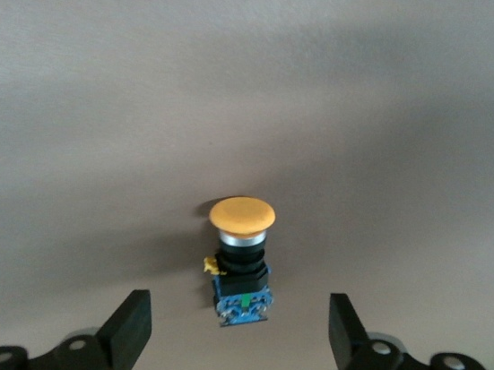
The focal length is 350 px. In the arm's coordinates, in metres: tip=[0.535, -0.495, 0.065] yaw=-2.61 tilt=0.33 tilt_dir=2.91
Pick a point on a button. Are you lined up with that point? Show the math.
Button: pixel (242, 253)
Going straight down, the gripper lands at: (223, 258)
Offset right in the image ≈ 0.011 m
Offset up in the image ≈ 0.007 m
Image right, in the arm's axes = (cos(yaw), sin(yaw)) = (cos(-2.61), sin(-2.61)) = (-0.862, -0.507)
Image up, in the arm's axes = (-sin(yaw), cos(yaw)) = (0.507, -0.862)
Move = offset right * image right + offset up * image up = 0.011 * (-0.862, -0.507) + 0.007 * (0.507, -0.862) = (-0.006, -0.012) m
New position = tip + move = (0.535, -0.495) + (-0.006, -0.012) = (0.529, -0.507) m
Length of the move = sqrt((-0.006)^2 + (-0.012)^2) = 0.013 m
Lined up (within 0.02 m)? 0.013 < 0.02, so yes
